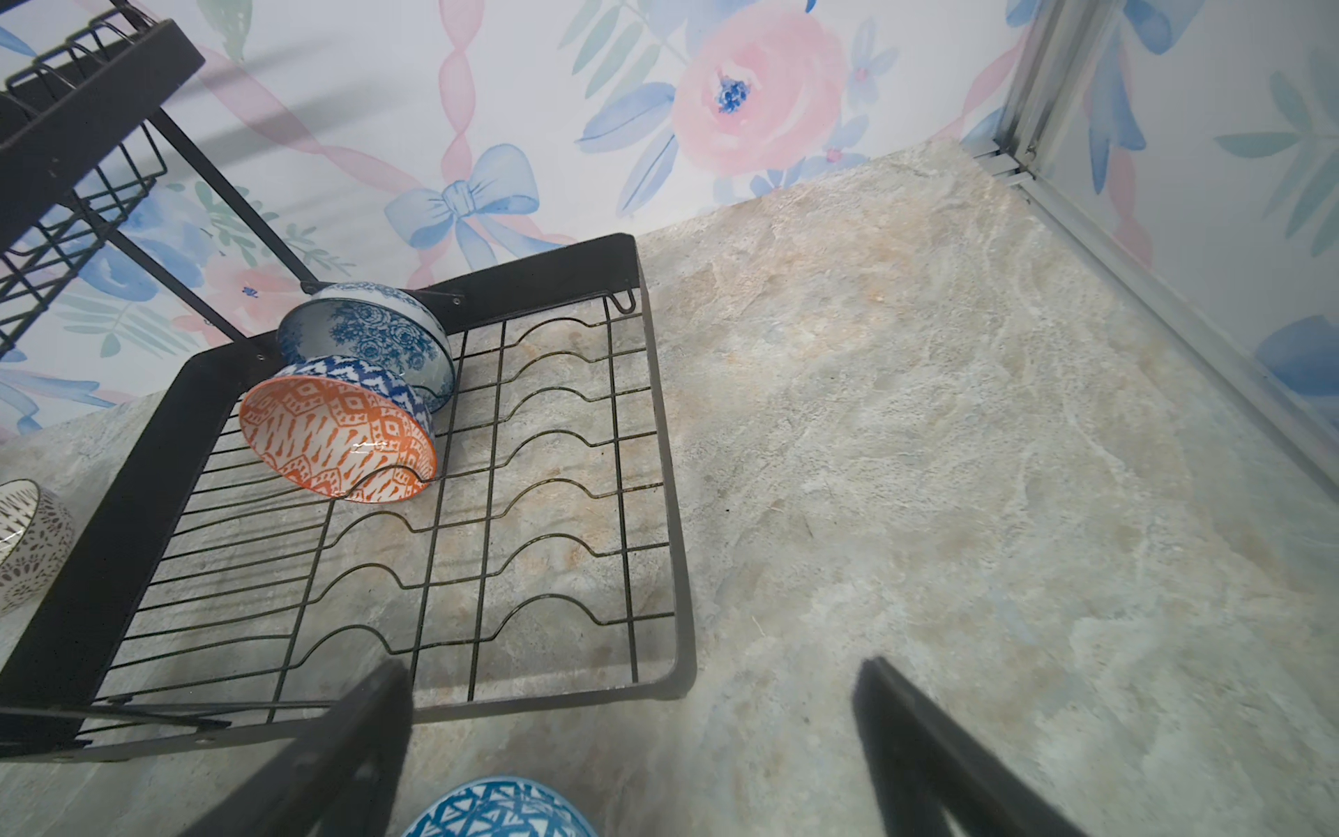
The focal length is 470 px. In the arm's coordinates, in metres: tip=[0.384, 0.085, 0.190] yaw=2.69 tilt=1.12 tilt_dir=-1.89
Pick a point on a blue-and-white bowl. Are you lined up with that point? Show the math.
Blue-and-white bowl: pixel (370, 333)
Spot straight below the gripper: (716, 747)
Error right in the image ≈ -0.229 m
Error up in the image ≈ 0.249 m
Image right, in the arm's axes = (cos(yaw), sin(yaw)) = (cos(2.69), sin(2.69)) = (-0.900, 0.436)
Image up, in the arm's axes = (-sin(yaw), cos(yaw)) = (-0.436, -0.900)
Move = error right × image right + error up × image up = -0.229 × (-0.900, 0.436) + 0.249 × (-0.436, -0.900) = (0.098, -0.324) m
New position = tip + move = (0.384, 0.085) + (0.098, -0.324) = (0.482, -0.239) m
Distance to move = √(0.098² + (-0.324)²) = 0.338 m
Lined up (within 0.02 m)? 0.338 ≥ 0.02, so no
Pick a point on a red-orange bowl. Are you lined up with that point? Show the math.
Red-orange bowl: pixel (333, 435)
Spot straight below the gripper: (716, 747)
Error right in the image ≈ -0.250 m
Error up in the image ≈ 0.179 m
Image right, in the arm's axes = (cos(yaw), sin(yaw)) = (cos(2.69), sin(2.69)) = (-0.900, 0.436)
Image up, in the arm's axes = (-sin(yaw), cos(yaw)) = (-0.436, -0.900)
Move = error right × image right + error up × image up = -0.250 × (-0.900, 0.436) + 0.179 × (-0.436, -0.900) = (0.147, -0.270) m
New position = tip + move = (0.384, 0.085) + (0.147, -0.270) = (0.531, -0.185) m
Distance to move = √(0.147² + (-0.270)²) = 0.307 m
Lined up (within 0.02 m)? 0.307 ≥ 0.02, so no
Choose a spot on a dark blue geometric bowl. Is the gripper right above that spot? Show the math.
Dark blue geometric bowl: pixel (501, 808)
Spot straight below the gripper: (716, 747)
Error right in the image ≈ -0.083 m
Error up in the image ≈ -0.020 m
Image right, in the arm's axes = (cos(yaw), sin(yaw)) = (cos(2.69), sin(2.69)) = (-0.900, 0.436)
Image up, in the arm's axes = (-sin(yaw), cos(yaw)) = (-0.436, -0.900)
Move = error right × image right + error up × image up = -0.083 × (-0.900, 0.436) + (-0.020) × (-0.436, -0.900) = (0.083, -0.018) m
New position = tip + move = (0.384, 0.085) + (0.083, -0.018) = (0.467, 0.067) m
Distance to move = √(0.083² + (-0.018)²) = 0.085 m
Lined up (within 0.02 m)? 0.085 ≥ 0.02, so no
